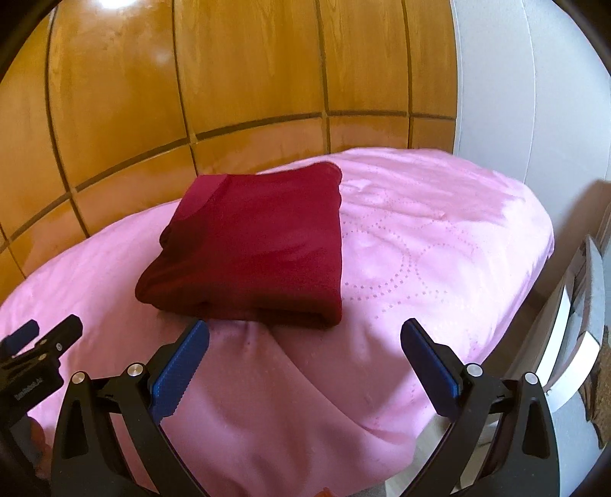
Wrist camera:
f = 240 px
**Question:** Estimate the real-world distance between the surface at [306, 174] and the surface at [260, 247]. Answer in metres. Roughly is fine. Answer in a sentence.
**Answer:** The distance of the surface at [306, 174] from the surface at [260, 247] is about 0.18 meters.

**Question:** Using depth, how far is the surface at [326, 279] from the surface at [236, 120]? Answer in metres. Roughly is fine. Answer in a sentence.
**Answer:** The actual distance between the surface at [326, 279] and the surface at [236, 120] is close to 0.54 meters.

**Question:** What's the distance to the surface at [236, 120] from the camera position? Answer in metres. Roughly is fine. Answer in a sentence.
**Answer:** Measured from the camera, the surface at [236, 120] is 0.54 meters away.

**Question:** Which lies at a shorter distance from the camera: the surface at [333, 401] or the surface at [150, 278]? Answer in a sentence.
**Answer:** Of the surface at [150, 278] and the surface at [333, 401], the one nearer the lens is the surface at [333, 401].

